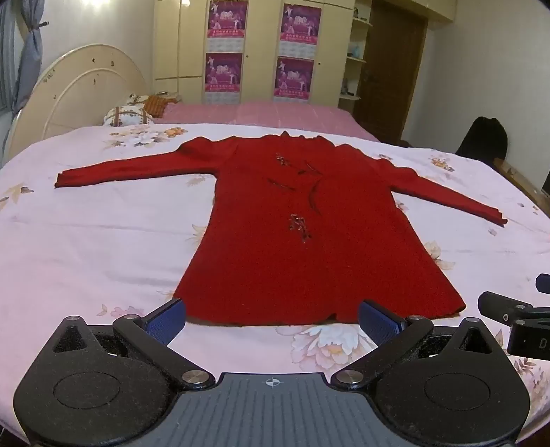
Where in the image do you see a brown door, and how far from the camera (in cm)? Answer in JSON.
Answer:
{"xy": [392, 69], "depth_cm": 289.3}

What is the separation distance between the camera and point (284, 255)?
1.131 ft

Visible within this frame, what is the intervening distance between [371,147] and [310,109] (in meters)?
1.488

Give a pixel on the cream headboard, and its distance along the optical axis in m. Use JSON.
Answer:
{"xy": [72, 90], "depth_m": 1.126}

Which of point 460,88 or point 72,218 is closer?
point 72,218

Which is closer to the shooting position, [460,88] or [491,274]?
[491,274]

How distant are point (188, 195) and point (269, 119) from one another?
138.5 cm

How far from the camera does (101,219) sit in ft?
1.203

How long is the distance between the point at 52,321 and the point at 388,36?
393.6 cm

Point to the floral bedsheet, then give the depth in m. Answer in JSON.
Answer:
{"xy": [80, 248], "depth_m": 0.311}

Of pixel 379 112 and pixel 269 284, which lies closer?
pixel 269 284

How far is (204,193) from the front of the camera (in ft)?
1.504

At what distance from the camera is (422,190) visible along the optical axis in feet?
1.852

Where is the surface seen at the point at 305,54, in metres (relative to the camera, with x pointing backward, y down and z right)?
(-2.428, -1.846, 0.335)

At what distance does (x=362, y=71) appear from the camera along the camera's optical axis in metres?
2.942

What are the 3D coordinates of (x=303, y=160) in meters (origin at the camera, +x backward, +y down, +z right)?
(-0.604, -0.148, 0.066)

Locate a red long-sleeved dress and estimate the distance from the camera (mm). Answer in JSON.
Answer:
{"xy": [308, 234], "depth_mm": 388}

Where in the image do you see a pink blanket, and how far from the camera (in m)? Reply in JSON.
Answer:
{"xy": [266, 116], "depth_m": 1.720}

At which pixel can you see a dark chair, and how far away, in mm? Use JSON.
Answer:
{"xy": [482, 137], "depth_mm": 1894}

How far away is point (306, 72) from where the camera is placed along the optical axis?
2569mm

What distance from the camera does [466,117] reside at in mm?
2234

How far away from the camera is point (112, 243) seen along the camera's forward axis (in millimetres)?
330

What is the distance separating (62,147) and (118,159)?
28.7 cm
